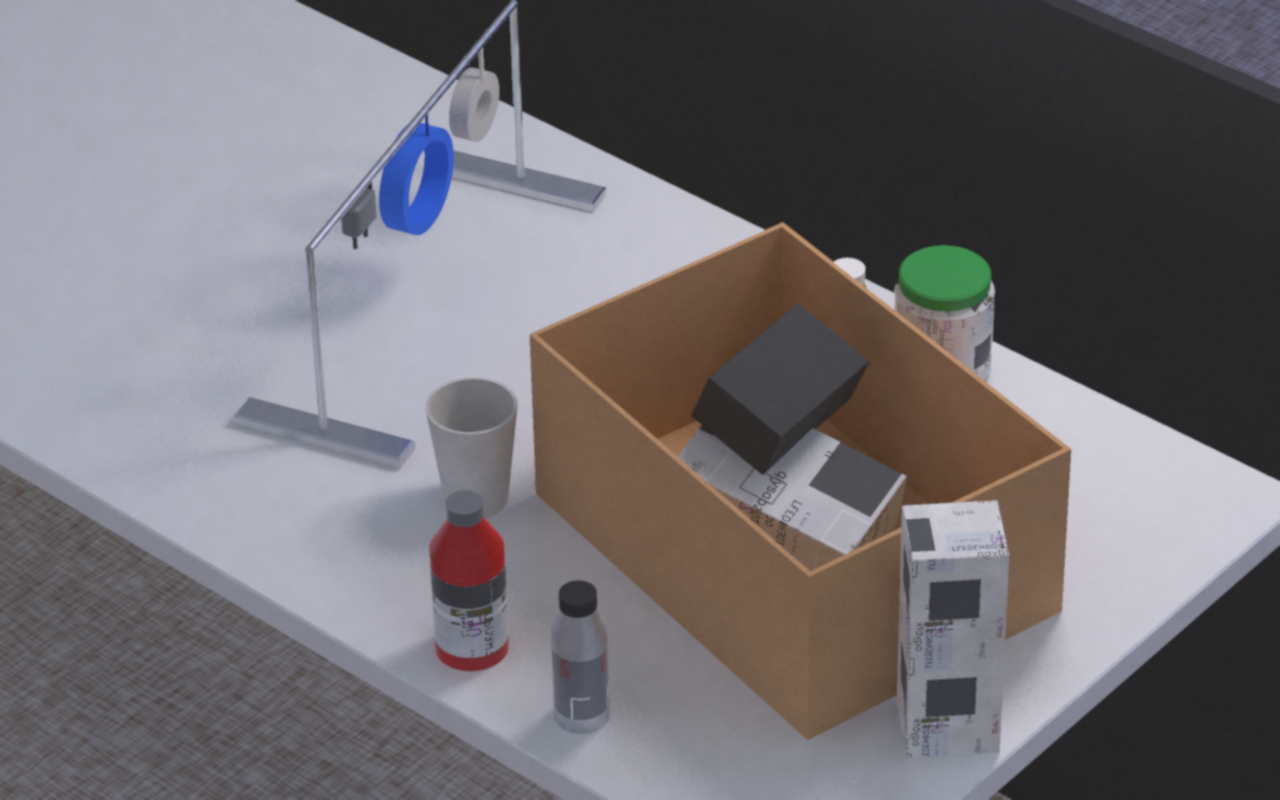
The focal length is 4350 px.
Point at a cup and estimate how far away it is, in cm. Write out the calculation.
Location: (474, 438)
Edge pixels: (432, 442), (512, 450)
Size in the image = √((512 − 432)² + (450 − 442)²) = 80 px
True size ≈ 6.6 cm
Distance from the camera = focal length × true size / size in the image = 4350 × 6.6 / 80 = 358.9 cm
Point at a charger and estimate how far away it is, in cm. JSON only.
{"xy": [359, 216], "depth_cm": 368.1}
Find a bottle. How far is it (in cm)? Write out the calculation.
Location: (580, 661)
Edge pixels: (552, 657), (607, 656)
Size in the image = √((607 − 552)² + (657 − 656)²) = 55 px
True size ≈ 4.3 cm
Distance from the camera = focal length × true size / size in the image = 4350 × 4.3 / 55 = 340.1 cm
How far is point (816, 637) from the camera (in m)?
3.37
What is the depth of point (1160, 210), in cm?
397.1
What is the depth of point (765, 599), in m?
3.40
